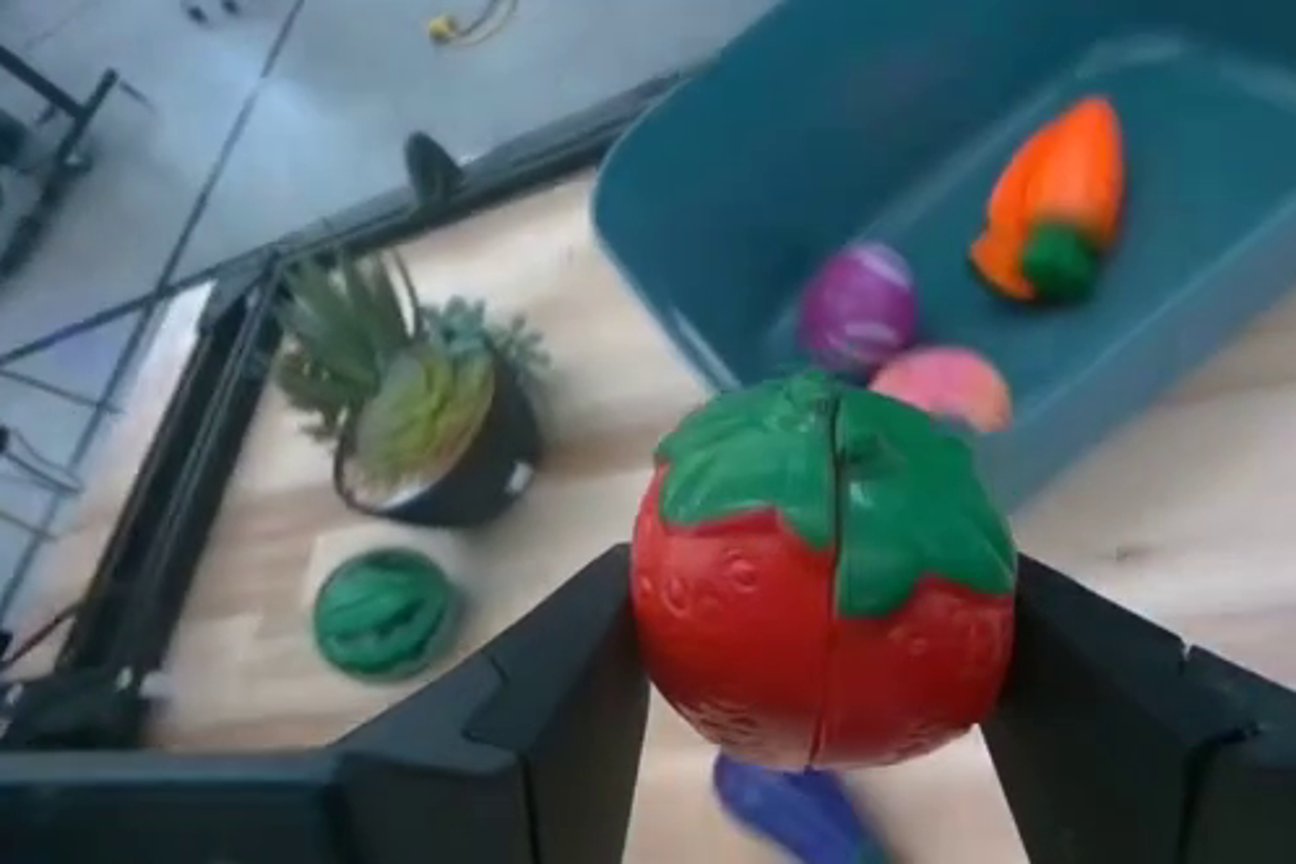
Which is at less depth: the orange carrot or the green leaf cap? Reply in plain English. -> The green leaf cap sits closer.
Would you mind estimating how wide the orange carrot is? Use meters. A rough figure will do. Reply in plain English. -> 0.05 m
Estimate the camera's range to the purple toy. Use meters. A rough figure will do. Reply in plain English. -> I'd estimate 0.33 m.
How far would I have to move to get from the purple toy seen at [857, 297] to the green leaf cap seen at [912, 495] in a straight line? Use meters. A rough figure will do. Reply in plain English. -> approx 0.26 m
